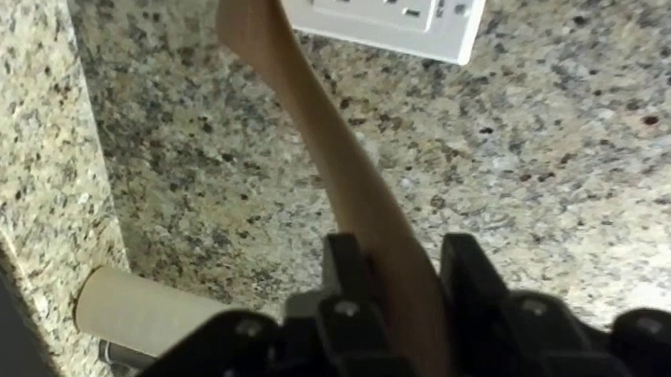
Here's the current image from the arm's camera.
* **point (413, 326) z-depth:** 14.5 cm.
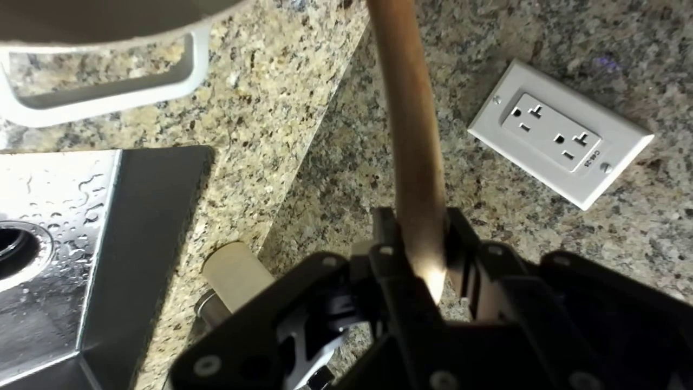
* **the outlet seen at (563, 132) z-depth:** 30.3 cm.
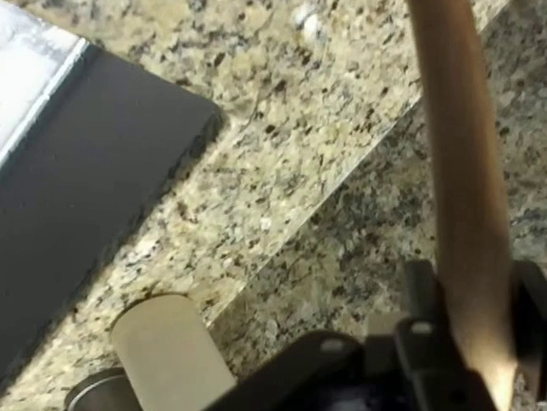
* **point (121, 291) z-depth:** 43.0 cm.
